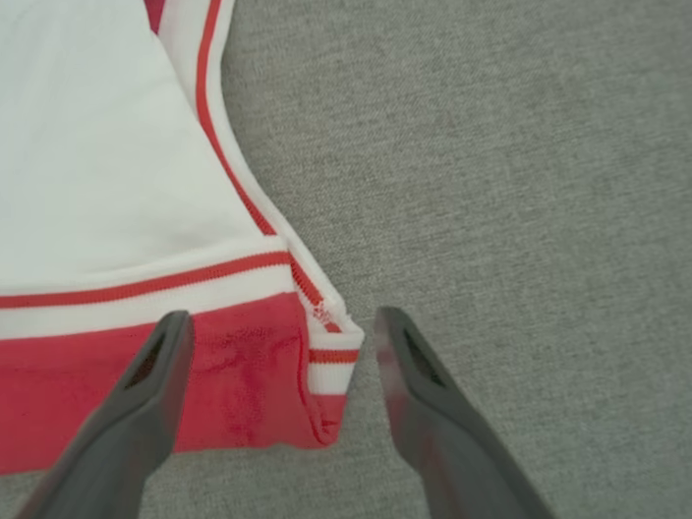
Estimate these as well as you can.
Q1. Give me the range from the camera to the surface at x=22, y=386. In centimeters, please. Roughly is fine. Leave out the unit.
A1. 12

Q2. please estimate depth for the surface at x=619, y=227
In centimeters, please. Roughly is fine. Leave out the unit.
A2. 14

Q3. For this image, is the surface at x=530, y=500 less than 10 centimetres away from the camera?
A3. Yes

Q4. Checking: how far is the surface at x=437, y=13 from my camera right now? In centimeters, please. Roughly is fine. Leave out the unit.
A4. 16

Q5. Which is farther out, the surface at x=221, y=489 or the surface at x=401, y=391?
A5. surface at x=221, y=489

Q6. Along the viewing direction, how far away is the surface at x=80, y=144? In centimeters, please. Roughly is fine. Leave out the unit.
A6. 12

